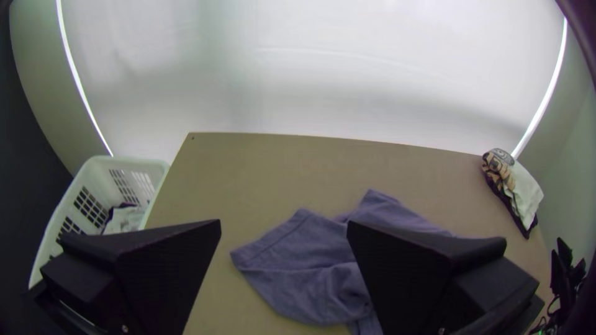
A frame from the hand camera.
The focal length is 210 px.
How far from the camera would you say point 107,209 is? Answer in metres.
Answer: ~0.582 metres.
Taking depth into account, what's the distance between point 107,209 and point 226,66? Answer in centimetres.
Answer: ~65.4 centimetres.
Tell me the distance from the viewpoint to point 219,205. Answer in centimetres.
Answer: ~40.6 centimetres.
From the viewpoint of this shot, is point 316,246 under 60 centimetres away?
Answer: Yes.
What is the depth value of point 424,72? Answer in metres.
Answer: ~0.431 metres.
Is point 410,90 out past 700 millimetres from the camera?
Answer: No.
